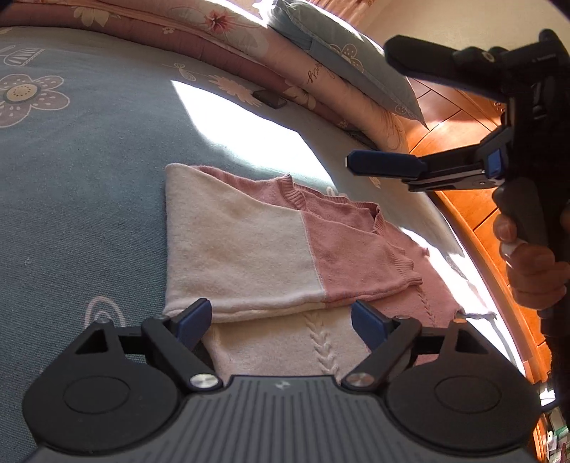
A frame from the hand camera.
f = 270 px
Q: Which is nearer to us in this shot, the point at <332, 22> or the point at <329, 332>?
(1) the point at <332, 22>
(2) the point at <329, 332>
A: 2
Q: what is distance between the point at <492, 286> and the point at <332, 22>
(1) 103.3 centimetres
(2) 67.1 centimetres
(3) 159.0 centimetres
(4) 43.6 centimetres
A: 1
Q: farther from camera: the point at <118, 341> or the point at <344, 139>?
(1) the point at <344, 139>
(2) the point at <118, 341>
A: 1
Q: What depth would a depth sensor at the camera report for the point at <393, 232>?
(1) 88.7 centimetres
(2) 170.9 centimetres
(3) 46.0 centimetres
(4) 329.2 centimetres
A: 3
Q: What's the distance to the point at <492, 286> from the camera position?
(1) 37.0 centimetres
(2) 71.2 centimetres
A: 2
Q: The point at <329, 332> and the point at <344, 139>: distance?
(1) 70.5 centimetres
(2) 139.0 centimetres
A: 1
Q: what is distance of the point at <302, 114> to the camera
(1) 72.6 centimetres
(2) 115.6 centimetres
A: 1
